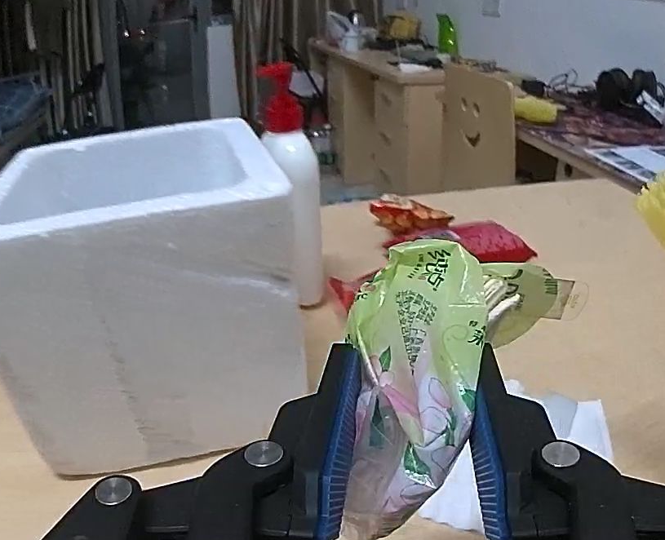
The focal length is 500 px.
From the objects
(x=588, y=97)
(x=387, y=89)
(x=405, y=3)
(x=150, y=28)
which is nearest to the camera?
(x=588, y=97)

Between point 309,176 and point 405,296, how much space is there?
27.0cm

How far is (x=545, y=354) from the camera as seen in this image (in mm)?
353

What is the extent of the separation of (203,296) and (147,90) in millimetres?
3716

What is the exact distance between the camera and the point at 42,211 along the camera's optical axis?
0.304 meters

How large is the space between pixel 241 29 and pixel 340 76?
3.868 feet

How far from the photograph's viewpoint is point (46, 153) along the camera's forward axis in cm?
31.1

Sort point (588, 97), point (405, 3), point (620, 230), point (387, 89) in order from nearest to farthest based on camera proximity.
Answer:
point (620, 230)
point (588, 97)
point (387, 89)
point (405, 3)

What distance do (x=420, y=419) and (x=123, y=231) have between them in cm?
15.8

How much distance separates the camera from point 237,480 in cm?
7.8

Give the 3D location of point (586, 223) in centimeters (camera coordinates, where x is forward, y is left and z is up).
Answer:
(55.3, -30.6, 5.4)

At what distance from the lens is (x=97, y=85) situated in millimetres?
2398

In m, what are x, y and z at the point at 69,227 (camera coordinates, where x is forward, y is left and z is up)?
(0.198, 0.115, 0.016)

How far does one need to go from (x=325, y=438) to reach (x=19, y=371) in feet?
0.676

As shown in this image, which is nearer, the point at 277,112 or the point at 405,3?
the point at 277,112

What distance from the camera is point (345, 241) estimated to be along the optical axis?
0.526m

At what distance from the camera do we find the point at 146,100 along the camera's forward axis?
11.375ft

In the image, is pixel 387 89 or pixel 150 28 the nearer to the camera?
pixel 387 89

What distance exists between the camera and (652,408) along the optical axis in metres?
0.287

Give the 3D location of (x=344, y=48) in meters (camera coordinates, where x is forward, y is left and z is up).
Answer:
(2.485, -0.040, 1.167)

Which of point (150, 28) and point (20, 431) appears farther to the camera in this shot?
point (150, 28)

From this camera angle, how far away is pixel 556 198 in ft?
2.046

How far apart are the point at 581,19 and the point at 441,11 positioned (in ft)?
3.797
